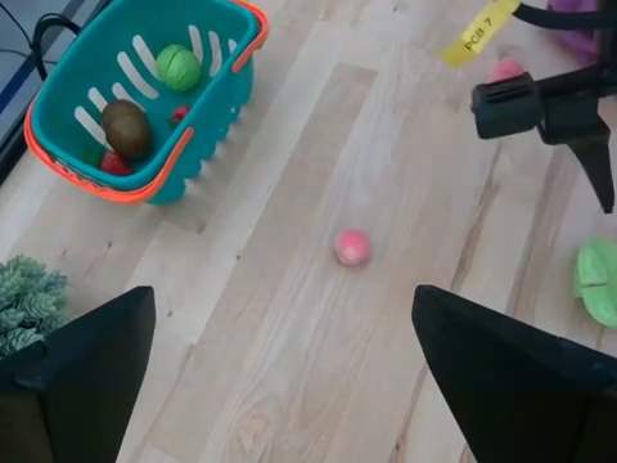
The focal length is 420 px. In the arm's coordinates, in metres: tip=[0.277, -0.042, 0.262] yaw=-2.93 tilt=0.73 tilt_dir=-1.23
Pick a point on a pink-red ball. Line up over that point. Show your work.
Pink-red ball: at (354, 248)
Where the gripper would land: (297, 371)
Gap right in the picture ≈ 0.054 m
Gap up in the picture ≈ 0.102 m
Picture right, in the arm's axes = (cos(yaw), sin(yaw)) = (cos(-2.93), sin(-2.93)) = (-0.978, -0.210)
Picture up, in the arm's axes = (-sin(yaw), cos(yaw)) = (0.210, -0.978)
Move = gap right × picture right + gap up × picture up = 0.054 × (-0.978, -0.210) + 0.102 × (0.210, -0.978) = (-0.031, -0.111) m
Target = tip + move = (0.277, -0.042) + (-0.031, -0.111) = (0.246, -0.153) m
Distance to move = √((-0.031)² + (-0.111)²) = 0.115 m
Lined up before the move (within 0.02 m)? 0.115 ≥ 0.02, so no
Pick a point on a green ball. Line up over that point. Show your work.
Green ball: at (176, 62)
Where the gripper would land: (297, 371)
Gap right in the picture ≈ -0.119 m
Gap up in the picture ≈ 0.320 m
Picture right, in the arm's axes = (cos(yaw), sin(yaw)) = (cos(-2.93), sin(-2.93)) = (-0.978, -0.210)
Picture up, in the arm's axes = (-sin(yaw), cos(yaw)) = (0.210, -0.978)
Move = gap right × picture right + gap up × picture up = -0.119 × (-0.978, -0.210) + 0.320 × (0.210, -0.978) = (0.184, -0.288) m
Target = tip + move = (0.277, -0.042) + (0.184, -0.288) = (0.461, -0.330) m
Distance to move = √(0.184² + (-0.288)²) = 0.342 m
Lined up before the move (within 0.02 m)? 0.342 ≥ 0.02, so no
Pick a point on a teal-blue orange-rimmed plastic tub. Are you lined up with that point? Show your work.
Teal-blue orange-rimmed plastic tub: at (106, 70)
Where the gripper would land: (297, 371)
Gap right in the picture ≈ -0.190 m
Gap up in the picture ≈ 0.301 m
Picture right, in the arm's axes = (cos(yaw), sin(yaw)) = (cos(-2.93), sin(-2.93)) = (-0.978, -0.210)
Picture up, in the arm's axes = (-sin(yaw), cos(yaw)) = (0.210, -0.978)
Move = gap right × picture right + gap up × picture up = -0.190 × (-0.978, -0.210) + 0.301 × (0.210, -0.978) = (0.249, -0.254) m
Target = tip + move = (0.277, -0.042) + (0.249, -0.254) = (0.526, -0.296) m
Distance to move = √(0.249² + (-0.254)²) = 0.356 m
Lined up (within 0.02 m)? 0.356 ≥ 0.02, so no
